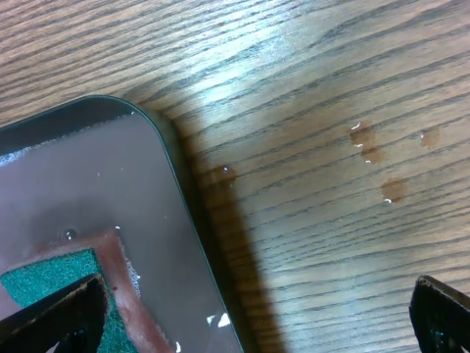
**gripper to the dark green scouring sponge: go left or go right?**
left

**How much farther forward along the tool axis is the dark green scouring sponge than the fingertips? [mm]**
54 millimeters

